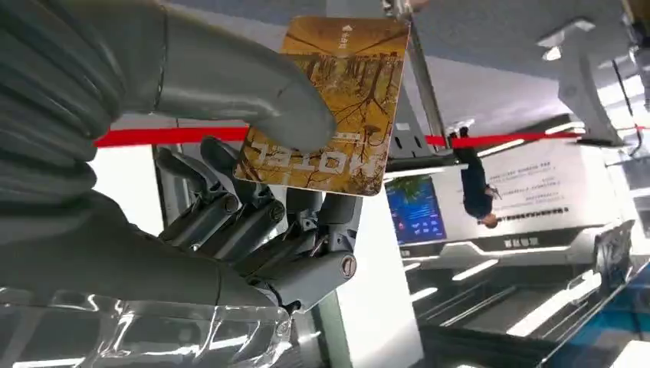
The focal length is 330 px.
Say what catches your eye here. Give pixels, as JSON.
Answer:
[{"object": "golden-brown hotel card", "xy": [333, 106]}]

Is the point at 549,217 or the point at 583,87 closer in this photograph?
the point at 583,87

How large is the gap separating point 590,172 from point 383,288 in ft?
16.047

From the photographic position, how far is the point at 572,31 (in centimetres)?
257.5

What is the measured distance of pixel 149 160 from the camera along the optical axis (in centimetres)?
293.2

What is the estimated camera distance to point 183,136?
92.9 cm

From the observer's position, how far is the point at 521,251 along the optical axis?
267.03 inches

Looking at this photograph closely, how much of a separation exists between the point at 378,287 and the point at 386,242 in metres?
0.503

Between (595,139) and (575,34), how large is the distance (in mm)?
838

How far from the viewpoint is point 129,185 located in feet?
9.136

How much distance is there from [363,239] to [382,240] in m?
0.279

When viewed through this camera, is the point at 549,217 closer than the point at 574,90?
No

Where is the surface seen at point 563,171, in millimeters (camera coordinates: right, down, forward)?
(4428, -283, 6123)

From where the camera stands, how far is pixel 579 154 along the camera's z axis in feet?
19.464

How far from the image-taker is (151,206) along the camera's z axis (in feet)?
9.338

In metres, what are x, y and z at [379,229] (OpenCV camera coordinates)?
(0.601, 0.478, 3.681)

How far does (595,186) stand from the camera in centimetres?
577.0
